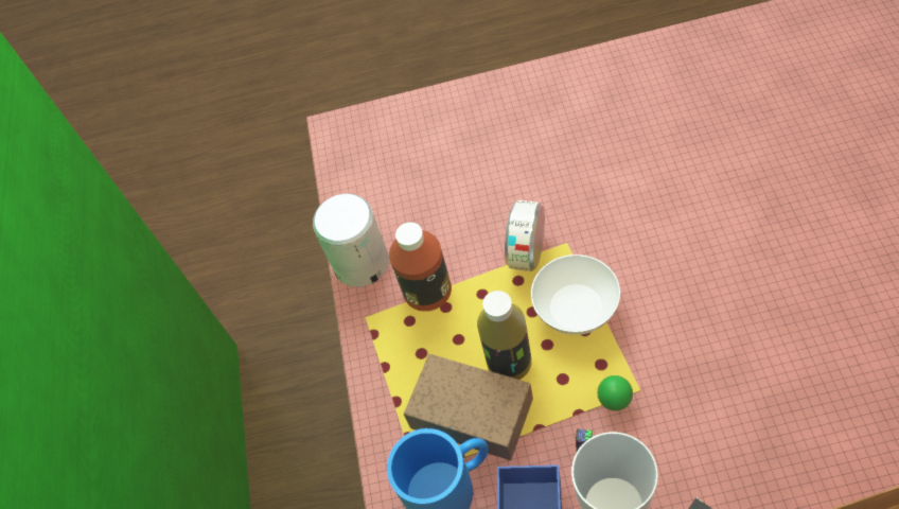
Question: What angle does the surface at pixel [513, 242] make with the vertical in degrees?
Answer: 46

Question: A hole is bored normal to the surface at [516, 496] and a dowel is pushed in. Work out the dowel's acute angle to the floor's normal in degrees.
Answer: 0

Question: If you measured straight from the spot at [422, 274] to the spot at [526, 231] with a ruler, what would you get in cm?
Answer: 13.3

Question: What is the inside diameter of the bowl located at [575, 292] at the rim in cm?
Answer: 10.1

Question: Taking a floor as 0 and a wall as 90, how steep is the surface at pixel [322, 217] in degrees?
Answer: 1

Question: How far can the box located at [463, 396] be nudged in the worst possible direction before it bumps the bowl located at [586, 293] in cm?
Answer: 7.5

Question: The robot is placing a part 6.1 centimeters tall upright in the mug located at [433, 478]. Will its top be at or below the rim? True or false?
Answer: true

